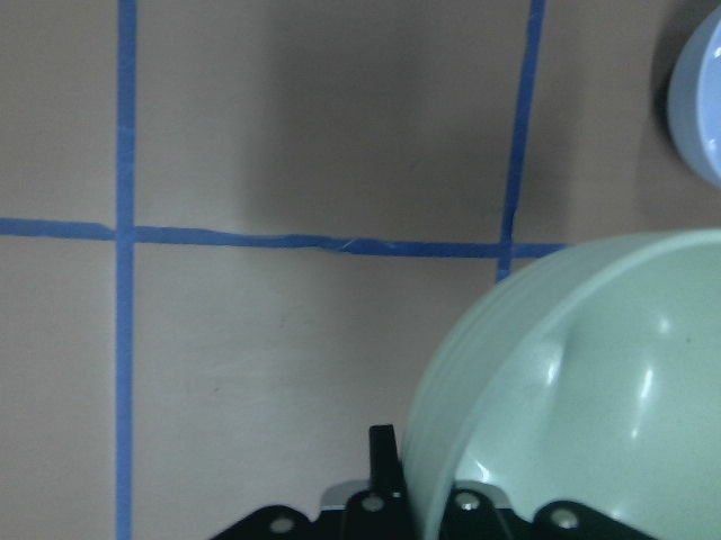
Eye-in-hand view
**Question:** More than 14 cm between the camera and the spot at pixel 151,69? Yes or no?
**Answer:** yes

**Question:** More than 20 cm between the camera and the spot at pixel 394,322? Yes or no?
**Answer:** yes

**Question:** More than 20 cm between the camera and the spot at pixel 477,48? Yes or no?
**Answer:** yes

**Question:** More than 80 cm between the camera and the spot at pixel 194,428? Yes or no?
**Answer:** no

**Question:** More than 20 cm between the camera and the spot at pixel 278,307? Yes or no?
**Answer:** yes

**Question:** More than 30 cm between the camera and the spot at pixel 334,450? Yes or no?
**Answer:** yes

